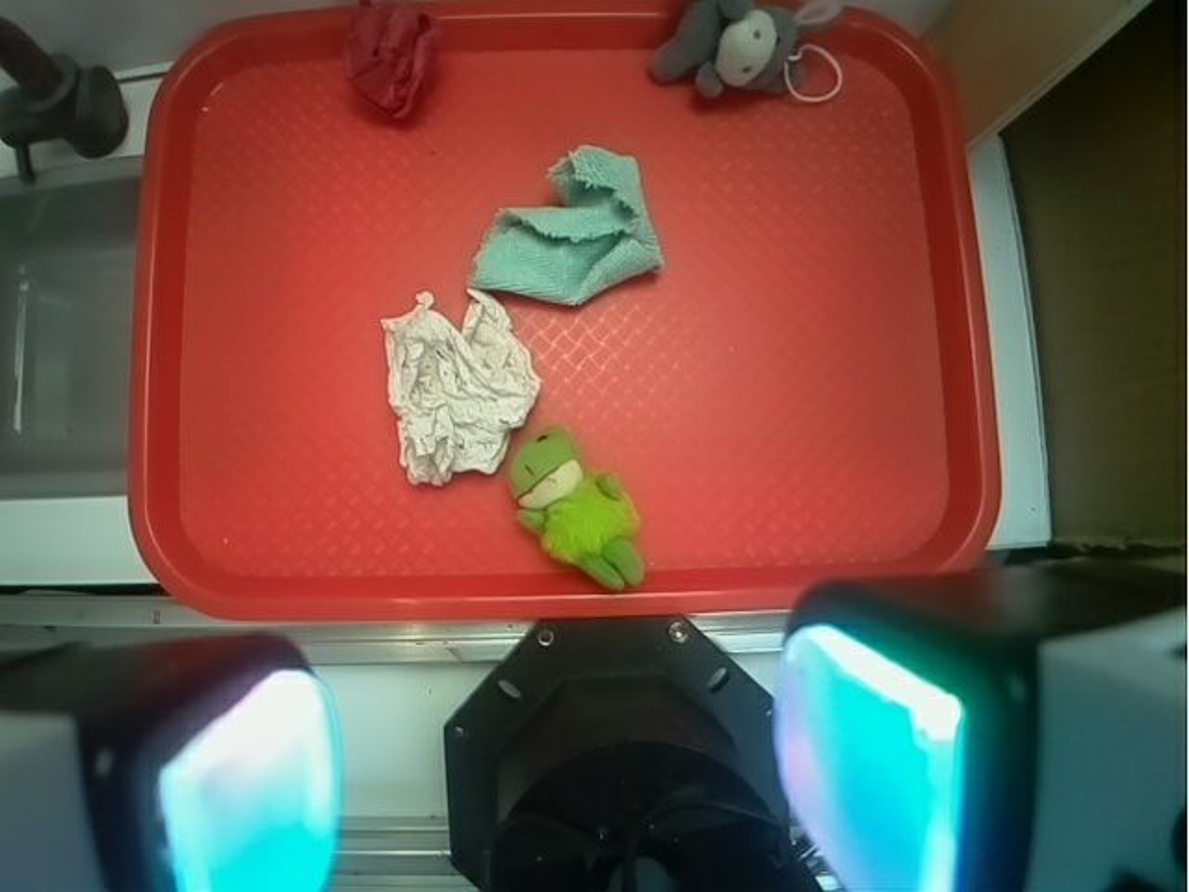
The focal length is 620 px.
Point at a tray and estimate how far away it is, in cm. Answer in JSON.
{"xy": [797, 370], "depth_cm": 29.6}
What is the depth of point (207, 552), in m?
0.285
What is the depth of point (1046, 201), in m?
0.293
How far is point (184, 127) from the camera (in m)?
0.299
